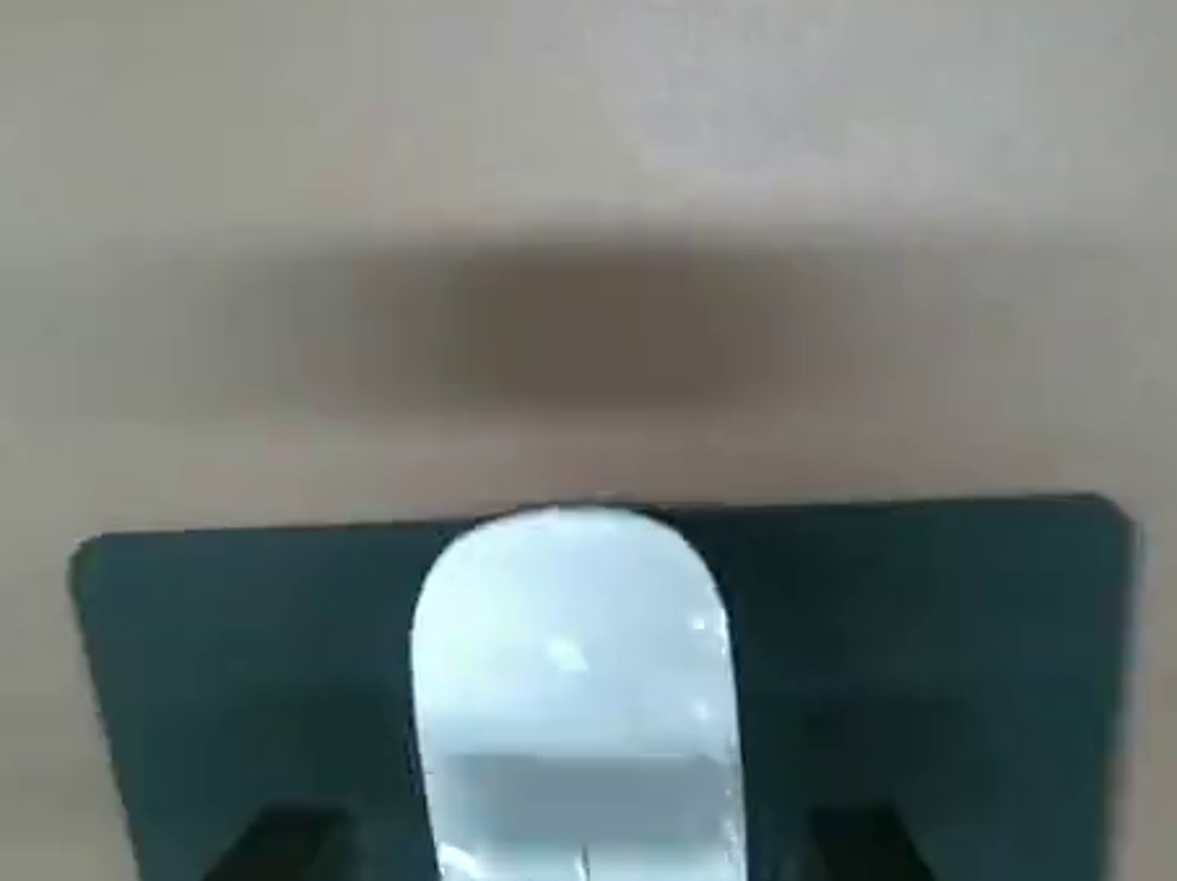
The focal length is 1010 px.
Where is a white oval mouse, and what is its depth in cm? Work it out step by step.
Location: (570, 635)
Opposite edges: (423, 779), (740, 758)
Apparent size = √((740 - 423)² + (779 - 758)²) = 318 px
Real size ≈ 5.7 cm
Distance = focal length · real size / apparent size = 1010 · 5.7 / 318 = 18.1 cm
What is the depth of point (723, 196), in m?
0.17
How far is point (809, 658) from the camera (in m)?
0.20
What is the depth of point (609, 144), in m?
0.17
